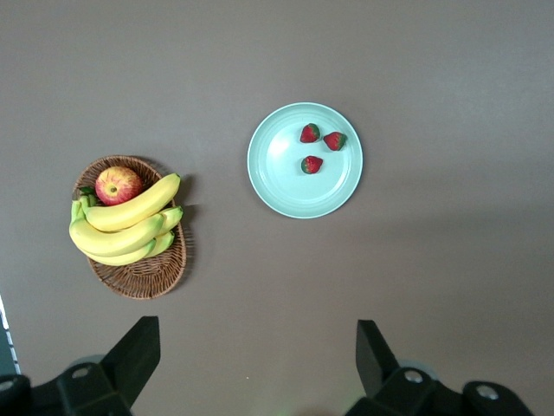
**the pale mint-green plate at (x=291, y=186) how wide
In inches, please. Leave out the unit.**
7.9

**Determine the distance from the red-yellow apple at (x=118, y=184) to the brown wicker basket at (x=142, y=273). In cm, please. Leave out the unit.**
19.5

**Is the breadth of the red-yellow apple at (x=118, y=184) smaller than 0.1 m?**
Yep.

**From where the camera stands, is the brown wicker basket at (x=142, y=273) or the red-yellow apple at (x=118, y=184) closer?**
red-yellow apple

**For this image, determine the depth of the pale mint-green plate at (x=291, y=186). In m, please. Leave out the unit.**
0.611

